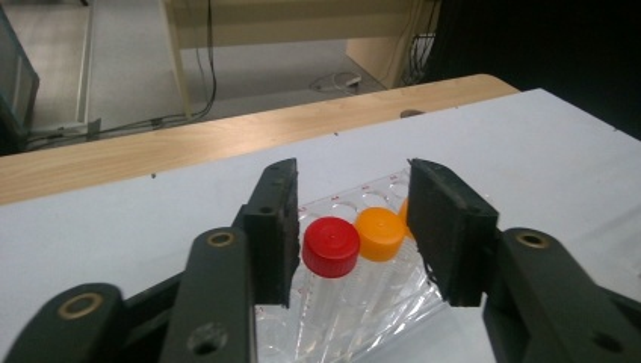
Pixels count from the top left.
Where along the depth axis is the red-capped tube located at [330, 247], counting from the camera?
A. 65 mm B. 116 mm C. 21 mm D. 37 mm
B
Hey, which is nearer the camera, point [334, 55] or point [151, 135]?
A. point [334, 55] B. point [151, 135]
B
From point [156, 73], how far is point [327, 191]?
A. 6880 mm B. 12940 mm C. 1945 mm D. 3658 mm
C
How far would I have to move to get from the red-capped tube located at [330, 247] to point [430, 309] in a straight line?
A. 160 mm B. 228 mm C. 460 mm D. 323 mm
A
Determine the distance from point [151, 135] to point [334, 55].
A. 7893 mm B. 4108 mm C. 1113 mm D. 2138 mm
D
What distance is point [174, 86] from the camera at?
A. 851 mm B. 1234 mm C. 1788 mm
C
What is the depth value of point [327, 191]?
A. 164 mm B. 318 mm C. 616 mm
B
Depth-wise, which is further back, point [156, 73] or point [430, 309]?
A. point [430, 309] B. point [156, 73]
B
